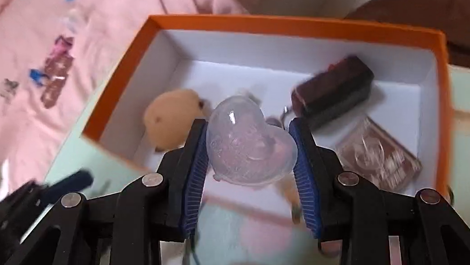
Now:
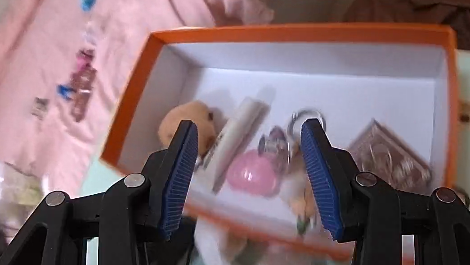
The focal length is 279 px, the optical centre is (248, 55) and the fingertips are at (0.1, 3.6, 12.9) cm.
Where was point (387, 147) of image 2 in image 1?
[378, 139]
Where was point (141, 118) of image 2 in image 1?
[126, 103]
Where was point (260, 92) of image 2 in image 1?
[251, 86]
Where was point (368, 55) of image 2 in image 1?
[362, 53]
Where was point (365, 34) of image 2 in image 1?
[360, 32]
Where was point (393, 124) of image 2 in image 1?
[383, 120]
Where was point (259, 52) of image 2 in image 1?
[257, 44]
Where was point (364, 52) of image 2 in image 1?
[358, 49]
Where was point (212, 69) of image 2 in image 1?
[202, 62]
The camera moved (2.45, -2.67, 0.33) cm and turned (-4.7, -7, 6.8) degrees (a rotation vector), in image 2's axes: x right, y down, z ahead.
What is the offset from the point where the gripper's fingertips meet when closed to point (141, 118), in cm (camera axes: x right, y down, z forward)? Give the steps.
In image 1: (126, 103)
Lens distortion: noticeable, but triangulation still works here
Corrected for the turn = (126, 103) rotated by (4.7, 7, -6.8) degrees = (171, 90)
Shift in x = 171 - 141 = 30 px
Pixels from centre = 171 - 248 = -77 px
Depth = (focal length × move right - pixels from centre × move ahead) / shift = (279 × 2.45 - (-77) × 0.33) / 30 = (683.55 - (-25.41)) / 30 = 708.96 / 30 = 23.6 cm
Right of the camera ≈ -9.8 cm
Down from the camera ≈ 5.7 cm
Offset = (right, down, depth) - fingertips = (-9.8, 5.7, 23.6) - (0.1, 3.6, 12.9) = (-9.9, 2.1, 10.7) cm
Between the fingers? no
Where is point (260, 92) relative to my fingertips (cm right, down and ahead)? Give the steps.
In image 1: (251, 86)
Lens distortion: small
Corrected for the turn = (251, 86) rotated by (4.7, 7, -6.8) degrees = (287, 61)
Shift in y = 61 - 92 = -31 px
Pixels from centre = 61 - 55 = 6 px
Depth = (focal length × move down - pixels from centre × move ahead) / shift = (279 × (-2.67) - 6 × 0.33) / (-31) = (-744.93 - 1.98) / (-31) = -746.91 / (-31) = 24.1 cm
Right of the camera = (x - centre x) × depth / focal length = (260 - 248) × 24.1 / 279 = 1.0 cm
Down from the camera = (y - centre y) × depth / focal length = (92 - 55) × 24.1 / 279 = 3.2 cm
Offset = (right, down, depth) - fingertips = (1.0, 3.2, 24.1) - (0.1, 3.6, 12.9) = (0.9, -0.4, 11.2) cm
Between the fingers? no
